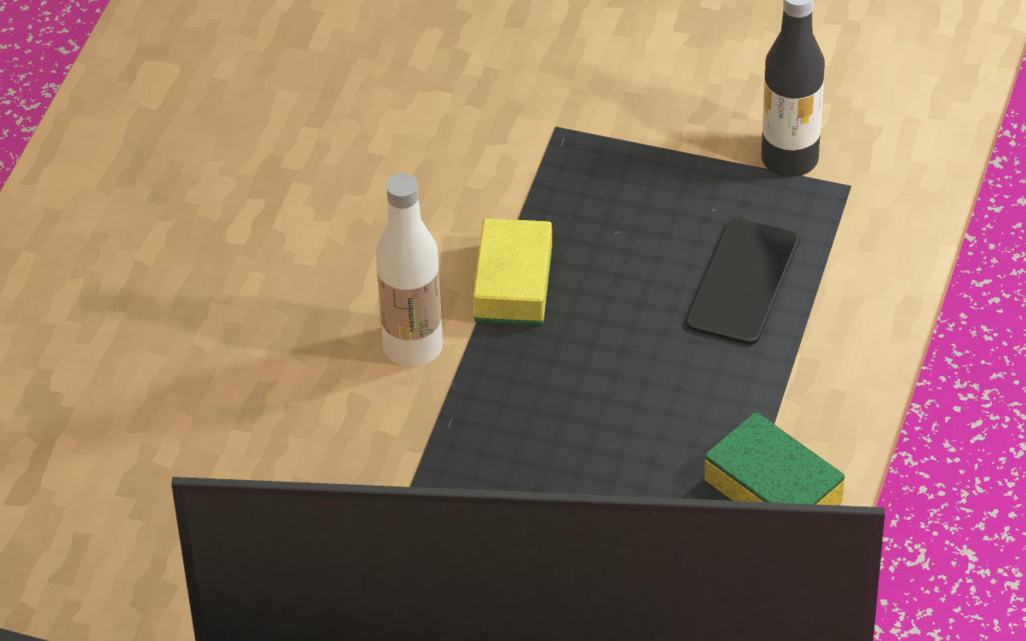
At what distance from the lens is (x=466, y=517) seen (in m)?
2.856

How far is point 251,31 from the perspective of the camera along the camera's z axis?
381.6cm

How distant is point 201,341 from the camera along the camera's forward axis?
3.529 m

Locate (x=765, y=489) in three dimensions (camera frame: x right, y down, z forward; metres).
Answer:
(0.238, 0.160, 3.338)

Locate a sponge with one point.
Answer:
(512, 272)

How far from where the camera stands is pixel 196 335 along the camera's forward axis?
3.535 m

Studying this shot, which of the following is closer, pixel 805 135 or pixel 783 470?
pixel 783 470

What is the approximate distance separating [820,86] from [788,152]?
0.087 m

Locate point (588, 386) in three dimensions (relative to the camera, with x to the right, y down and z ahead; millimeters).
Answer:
(74, 65, 3477)

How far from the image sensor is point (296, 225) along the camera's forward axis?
3629 mm

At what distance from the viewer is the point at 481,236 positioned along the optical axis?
3.559 meters

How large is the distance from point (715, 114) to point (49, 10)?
1473 millimetres

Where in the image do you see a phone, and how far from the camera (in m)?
(743,280), 3.553 m

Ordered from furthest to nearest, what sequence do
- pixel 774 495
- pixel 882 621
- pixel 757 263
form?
pixel 882 621, pixel 757 263, pixel 774 495

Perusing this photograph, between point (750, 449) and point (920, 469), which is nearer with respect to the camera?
point (750, 449)

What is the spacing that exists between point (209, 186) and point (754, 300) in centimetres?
58.3

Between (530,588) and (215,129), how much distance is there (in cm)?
96.1

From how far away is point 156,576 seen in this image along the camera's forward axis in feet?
10.953

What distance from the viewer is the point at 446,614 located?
296.0 centimetres
